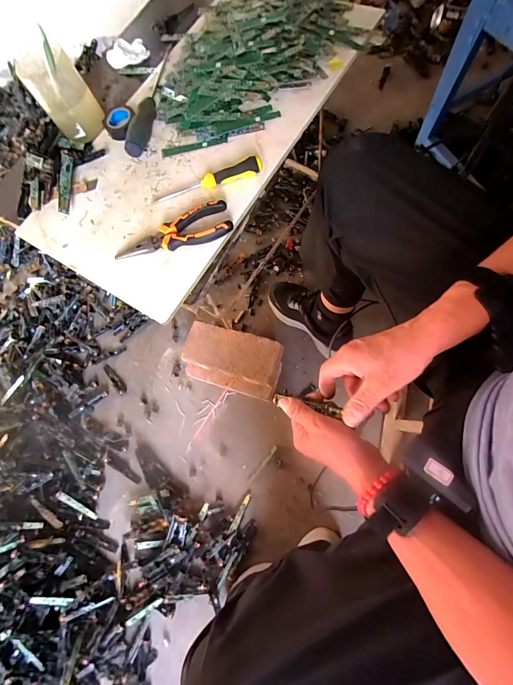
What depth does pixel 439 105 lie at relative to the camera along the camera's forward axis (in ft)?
2.17

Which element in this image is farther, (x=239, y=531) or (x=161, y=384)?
(x=161, y=384)

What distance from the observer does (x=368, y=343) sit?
35.2 centimetres

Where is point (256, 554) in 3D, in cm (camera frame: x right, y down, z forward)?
(0.1, 44.1, 69.9)

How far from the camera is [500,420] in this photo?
27.9 centimetres

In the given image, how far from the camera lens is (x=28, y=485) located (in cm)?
74.2

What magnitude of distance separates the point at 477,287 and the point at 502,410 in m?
0.11

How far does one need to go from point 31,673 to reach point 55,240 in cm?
79.7

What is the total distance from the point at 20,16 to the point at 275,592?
1.55m

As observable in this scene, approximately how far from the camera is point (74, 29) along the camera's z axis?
993 mm

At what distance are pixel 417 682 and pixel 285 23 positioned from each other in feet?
2.45

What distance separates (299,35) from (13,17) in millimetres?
1078

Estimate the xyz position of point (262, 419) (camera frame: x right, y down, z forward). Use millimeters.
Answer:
(14, 181, 779)

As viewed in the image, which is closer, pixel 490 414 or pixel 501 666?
pixel 501 666

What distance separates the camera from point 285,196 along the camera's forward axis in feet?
2.99

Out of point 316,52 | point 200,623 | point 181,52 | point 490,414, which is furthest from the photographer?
point 200,623

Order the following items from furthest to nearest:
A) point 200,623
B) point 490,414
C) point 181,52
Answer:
point 200,623
point 181,52
point 490,414

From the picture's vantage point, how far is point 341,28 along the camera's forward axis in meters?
0.47

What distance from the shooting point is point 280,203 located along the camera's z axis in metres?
0.92

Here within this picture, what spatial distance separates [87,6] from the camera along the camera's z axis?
3.132 ft

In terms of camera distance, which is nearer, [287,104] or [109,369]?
[287,104]

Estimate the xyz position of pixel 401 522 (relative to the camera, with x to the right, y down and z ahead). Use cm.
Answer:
(12.8, 16.0, 29.7)

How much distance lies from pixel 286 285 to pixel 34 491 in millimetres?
749
